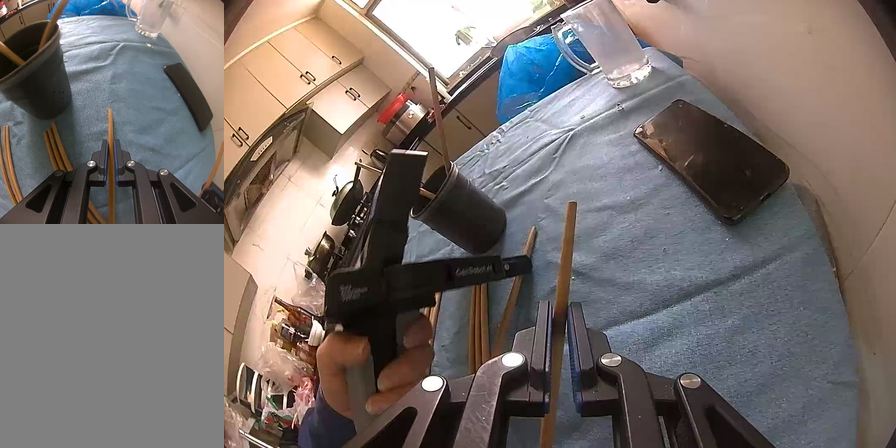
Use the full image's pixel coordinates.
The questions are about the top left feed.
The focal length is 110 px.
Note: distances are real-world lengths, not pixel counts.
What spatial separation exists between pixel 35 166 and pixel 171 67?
30.1 cm

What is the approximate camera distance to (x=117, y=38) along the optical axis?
8.07 inches

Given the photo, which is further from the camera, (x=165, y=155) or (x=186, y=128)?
(x=186, y=128)

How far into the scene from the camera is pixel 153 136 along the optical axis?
139mm

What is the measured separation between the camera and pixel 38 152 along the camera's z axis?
0.355 ft

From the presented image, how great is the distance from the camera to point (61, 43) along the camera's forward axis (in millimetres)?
179

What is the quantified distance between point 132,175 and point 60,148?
90mm

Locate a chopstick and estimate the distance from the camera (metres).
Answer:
(110,127), 0.128 metres

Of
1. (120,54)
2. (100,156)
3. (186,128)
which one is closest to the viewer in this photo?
(100,156)

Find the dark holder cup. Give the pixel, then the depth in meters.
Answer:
(31, 81), 0.058 meters

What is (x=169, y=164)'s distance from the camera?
12.8cm

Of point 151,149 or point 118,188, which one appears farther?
point 151,149

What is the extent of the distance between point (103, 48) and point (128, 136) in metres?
0.172

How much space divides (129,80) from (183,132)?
128 mm

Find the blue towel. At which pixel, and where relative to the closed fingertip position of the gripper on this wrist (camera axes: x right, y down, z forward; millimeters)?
(129, 96), offset (27, -61, 25)

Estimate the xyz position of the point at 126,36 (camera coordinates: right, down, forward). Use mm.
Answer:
(37, -188, 214)

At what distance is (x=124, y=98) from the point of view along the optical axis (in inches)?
6.00

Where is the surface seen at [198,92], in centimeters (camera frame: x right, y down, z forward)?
(19.4, -4.5, 17.7)

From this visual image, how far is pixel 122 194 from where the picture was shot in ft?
0.347

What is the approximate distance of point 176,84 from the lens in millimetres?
175
